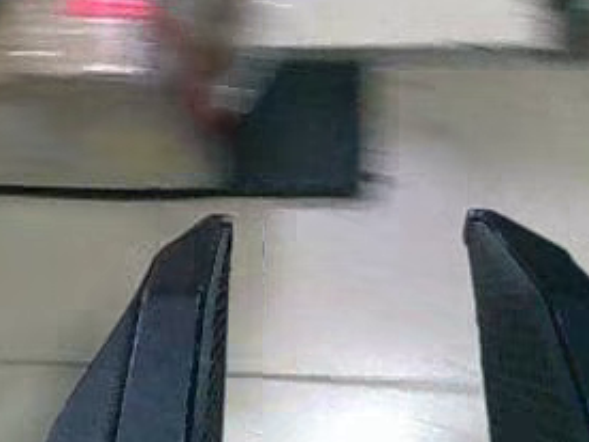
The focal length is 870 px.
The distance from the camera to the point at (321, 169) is 31 in.
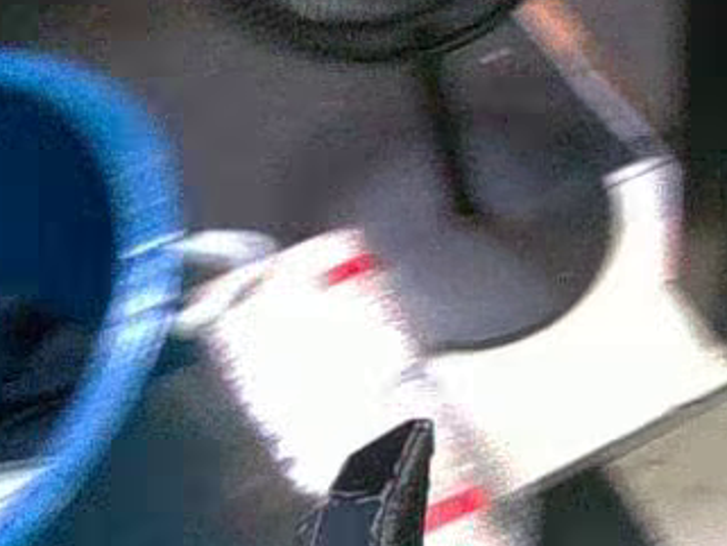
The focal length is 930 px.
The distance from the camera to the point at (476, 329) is 36 in.
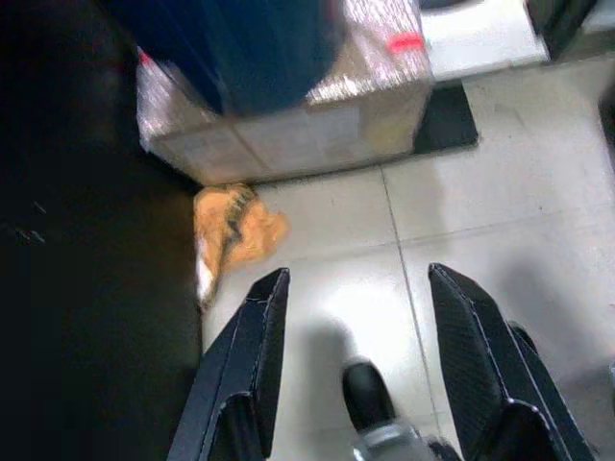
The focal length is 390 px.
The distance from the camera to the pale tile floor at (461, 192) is 28 in.
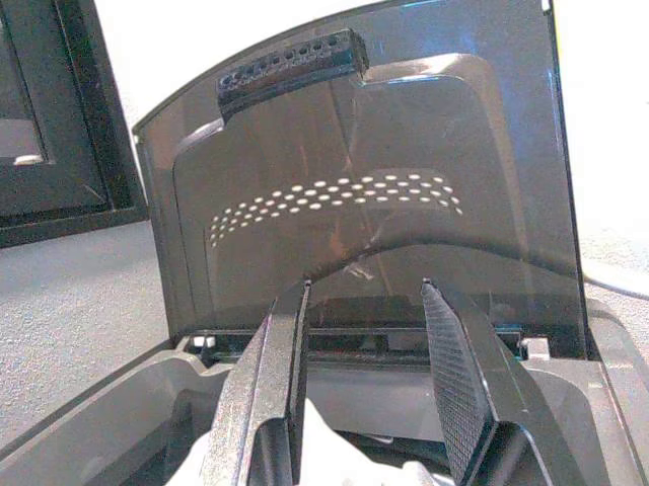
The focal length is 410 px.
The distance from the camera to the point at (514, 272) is 13 in.
